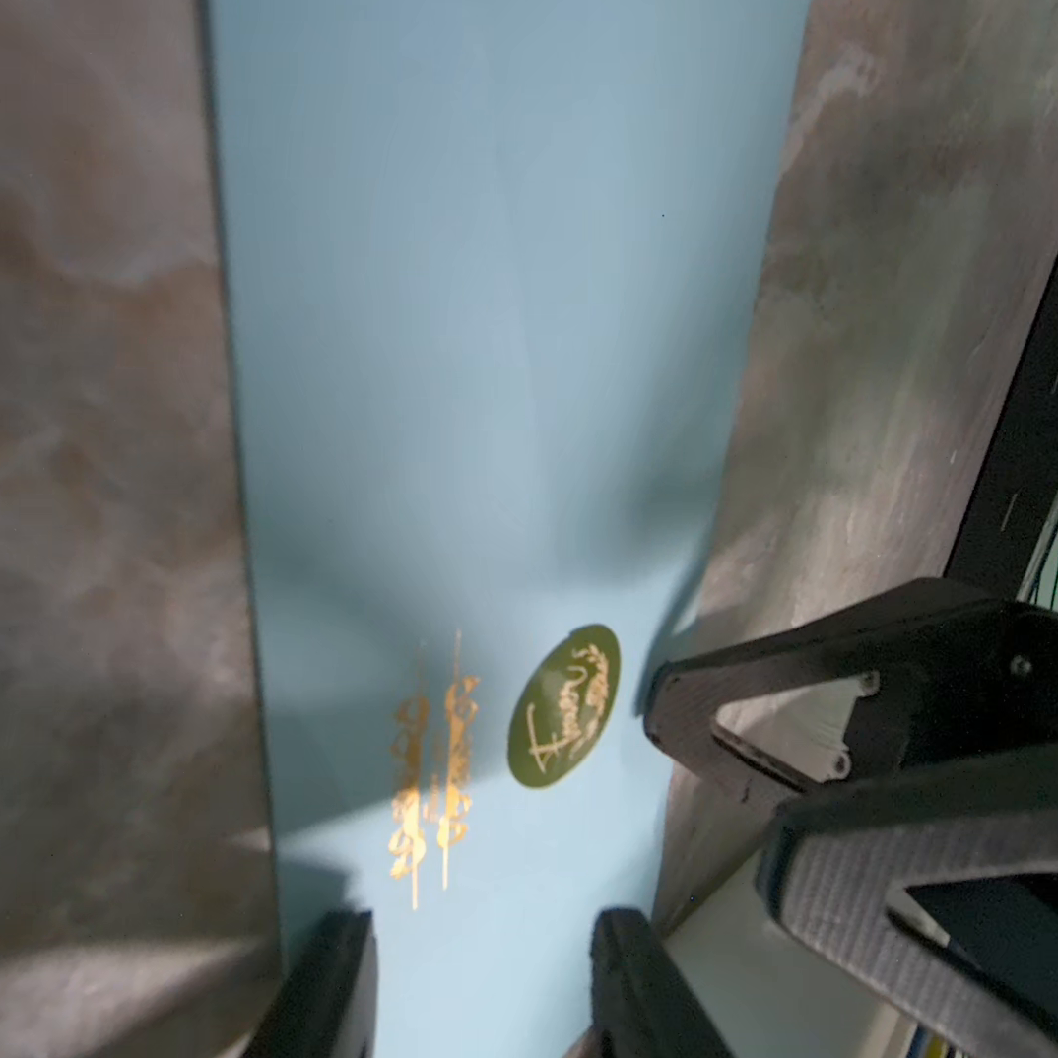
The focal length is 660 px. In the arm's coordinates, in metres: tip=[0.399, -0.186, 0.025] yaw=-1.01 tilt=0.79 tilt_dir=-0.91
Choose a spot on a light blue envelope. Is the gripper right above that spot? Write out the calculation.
Light blue envelope: pixel (503, 136)
Where the gripper would land: (412, 870)
Gap right in the image: about 0.016 m
Gap up in the image: about 0.095 m
Image right, in the arm's axes = (cos(yaw), sin(yaw)) = (cos(-1.01), sin(-1.01)) = (0.532, -0.847)
Image up, in the arm's axes = (-sin(yaw), cos(yaw)) = (0.847, 0.532)
Move = gap right * image right + gap up * image up = 0.016 * (0.532, -0.847) + 0.095 * (0.847, 0.532) = (0.089, 0.037) m
New position = tip + move = (0.399, -0.186) + (0.089, 0.037) = (0.488, -0.149) m
Distance to move = sqrt(0.089^2 + 0.037^2) = 0.096 m
Lined up (within 0.02 m)? 0.096 >= 0.02, so no
